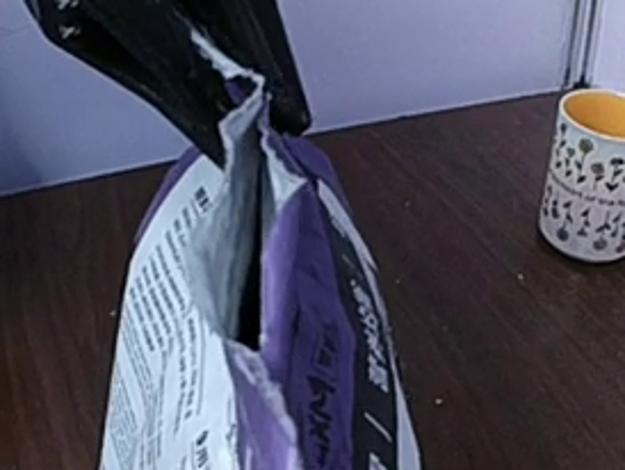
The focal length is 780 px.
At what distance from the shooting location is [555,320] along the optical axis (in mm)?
560

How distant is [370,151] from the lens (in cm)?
76.0

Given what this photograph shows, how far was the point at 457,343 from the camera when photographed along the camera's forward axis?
0.54m

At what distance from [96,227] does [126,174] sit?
3.47 inches

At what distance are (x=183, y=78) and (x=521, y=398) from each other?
0.38 meters

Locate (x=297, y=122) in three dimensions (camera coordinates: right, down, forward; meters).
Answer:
(-0.004, -0.029, 0.197)

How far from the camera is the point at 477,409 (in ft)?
1.61

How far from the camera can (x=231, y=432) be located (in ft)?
0.36

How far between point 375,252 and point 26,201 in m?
0.33

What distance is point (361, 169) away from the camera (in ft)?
2.39

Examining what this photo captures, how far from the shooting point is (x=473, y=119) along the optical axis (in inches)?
32.34

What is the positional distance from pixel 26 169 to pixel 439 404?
0.49 m

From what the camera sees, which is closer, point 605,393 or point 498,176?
point 605,393

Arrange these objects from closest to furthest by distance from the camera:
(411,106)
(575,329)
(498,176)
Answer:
(575,329) → (498,176) → (411,106)

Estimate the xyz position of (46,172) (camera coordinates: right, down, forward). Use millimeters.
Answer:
(-273, -65, 764)

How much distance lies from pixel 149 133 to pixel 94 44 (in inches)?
23.15

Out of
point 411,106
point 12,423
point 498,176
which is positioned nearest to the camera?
point 12,423

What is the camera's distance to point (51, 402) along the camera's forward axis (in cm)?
49.2

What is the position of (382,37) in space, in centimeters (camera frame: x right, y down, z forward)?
(7.7, -21.4, 82.3)

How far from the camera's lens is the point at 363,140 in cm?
78.1

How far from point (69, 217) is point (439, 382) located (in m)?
0.36

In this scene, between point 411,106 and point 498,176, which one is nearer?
point 498,176
